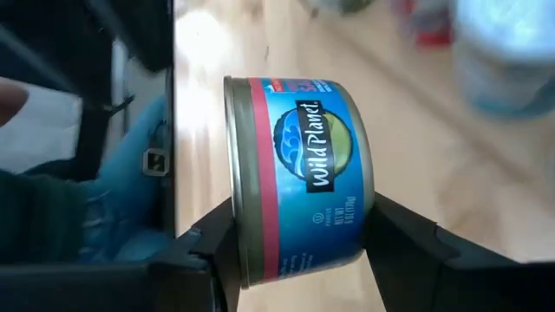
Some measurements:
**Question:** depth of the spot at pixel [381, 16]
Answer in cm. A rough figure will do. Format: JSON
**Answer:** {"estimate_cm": 30}

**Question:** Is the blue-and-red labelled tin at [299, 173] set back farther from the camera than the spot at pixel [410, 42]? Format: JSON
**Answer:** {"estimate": false}

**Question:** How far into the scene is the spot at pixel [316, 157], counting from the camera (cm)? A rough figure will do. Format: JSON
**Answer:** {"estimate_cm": 8}

